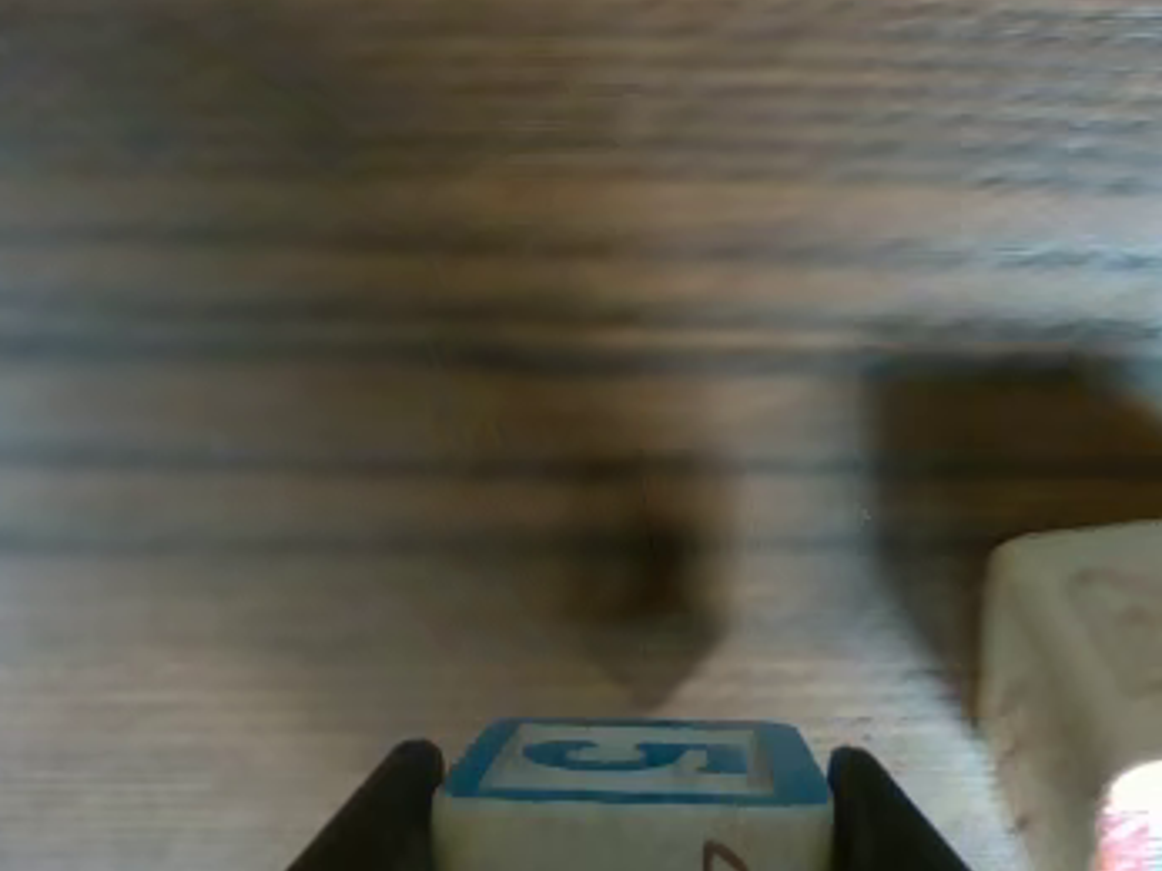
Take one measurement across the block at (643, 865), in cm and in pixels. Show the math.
True size: about 2.9 cm
Edges: (437, 865), (828, 865)
Size in the image = 828 - 437 = 391 px
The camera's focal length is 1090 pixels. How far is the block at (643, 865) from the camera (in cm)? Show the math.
Depth = focal length * true size / size in the image = 1090 * 2.9 / 391 = 8.1 cm
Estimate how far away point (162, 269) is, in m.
0.095
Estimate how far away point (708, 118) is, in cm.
8.9
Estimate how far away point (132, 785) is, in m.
0.121
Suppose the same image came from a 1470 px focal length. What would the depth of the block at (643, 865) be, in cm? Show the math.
Depth = focal length * true size / size in the image = 1470 * 2.9 / 391 = 10.9 cm
